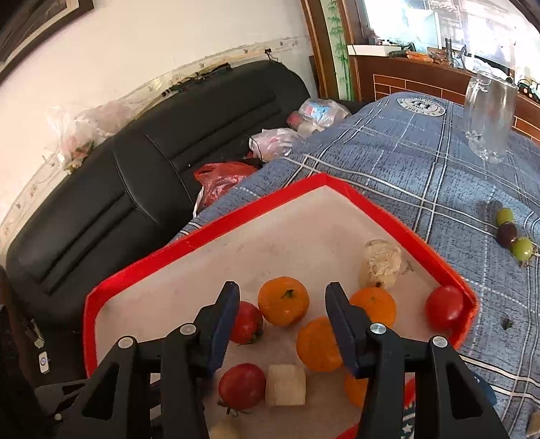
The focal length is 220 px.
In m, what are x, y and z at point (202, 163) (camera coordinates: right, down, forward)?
(-0.276, -0.229, 0.847)

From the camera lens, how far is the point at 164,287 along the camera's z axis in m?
0.191

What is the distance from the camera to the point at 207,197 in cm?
73.5

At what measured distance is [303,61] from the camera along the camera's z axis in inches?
49.79

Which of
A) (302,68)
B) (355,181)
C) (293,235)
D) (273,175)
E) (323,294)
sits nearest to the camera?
(323,294)

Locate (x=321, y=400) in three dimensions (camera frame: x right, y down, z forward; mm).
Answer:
(31, 114, 102)

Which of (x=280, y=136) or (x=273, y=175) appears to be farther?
(x=280, y=136)

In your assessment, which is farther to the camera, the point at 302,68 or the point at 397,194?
the point at 302,68

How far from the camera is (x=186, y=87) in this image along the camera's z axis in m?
0.844

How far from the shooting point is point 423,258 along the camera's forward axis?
5.54 inches

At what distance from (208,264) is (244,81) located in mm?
987

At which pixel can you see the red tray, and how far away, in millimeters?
(188,242), 200 millimeters

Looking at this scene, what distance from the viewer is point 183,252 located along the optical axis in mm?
203

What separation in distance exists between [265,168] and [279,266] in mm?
146

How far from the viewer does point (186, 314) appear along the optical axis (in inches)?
6.62

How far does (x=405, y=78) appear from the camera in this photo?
0.752 meters

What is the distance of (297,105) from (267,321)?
1.152 metres

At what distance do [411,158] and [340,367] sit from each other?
23.8 centimetres
